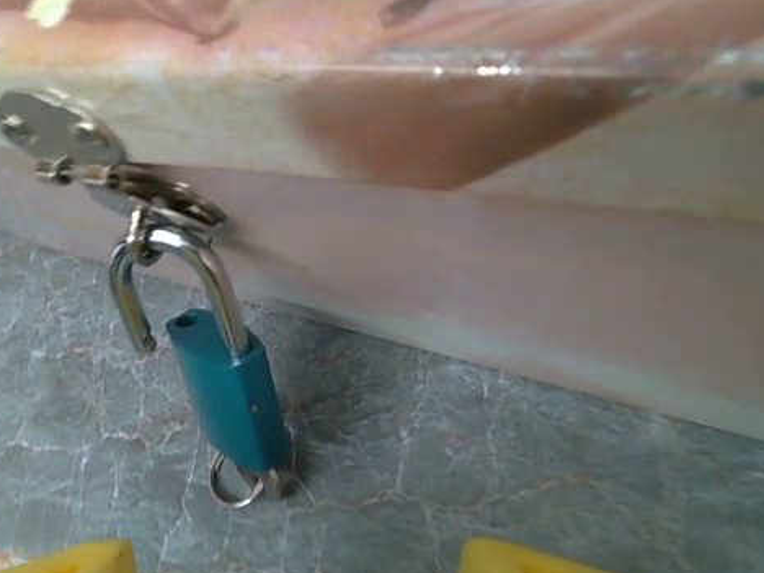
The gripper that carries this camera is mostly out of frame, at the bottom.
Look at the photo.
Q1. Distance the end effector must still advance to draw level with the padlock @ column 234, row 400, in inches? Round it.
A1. 1 inch.

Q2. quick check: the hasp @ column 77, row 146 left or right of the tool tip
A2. Left.

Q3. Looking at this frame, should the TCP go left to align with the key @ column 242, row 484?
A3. Yep.

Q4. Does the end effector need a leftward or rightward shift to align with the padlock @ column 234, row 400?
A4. Left.

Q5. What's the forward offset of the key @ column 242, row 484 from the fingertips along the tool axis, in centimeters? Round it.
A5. 4 centimeters.

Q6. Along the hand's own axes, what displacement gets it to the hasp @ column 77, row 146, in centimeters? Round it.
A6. Left 3 centimeters, up 6 centimeters and forward 1 centimeter.

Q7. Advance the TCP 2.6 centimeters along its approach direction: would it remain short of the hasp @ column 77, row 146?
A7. Nope.

